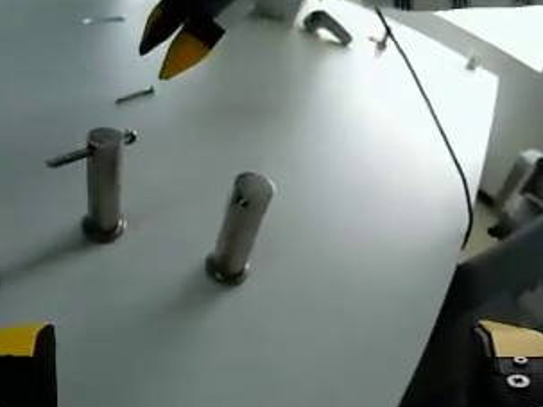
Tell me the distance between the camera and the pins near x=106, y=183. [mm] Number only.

185

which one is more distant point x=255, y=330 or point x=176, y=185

point x=176, y=185

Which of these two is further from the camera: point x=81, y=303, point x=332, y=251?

point x=332, y=251

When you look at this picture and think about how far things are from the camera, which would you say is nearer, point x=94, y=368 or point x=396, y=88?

point x=94, y=368

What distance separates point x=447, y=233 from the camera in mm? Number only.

328

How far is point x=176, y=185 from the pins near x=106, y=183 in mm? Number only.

84

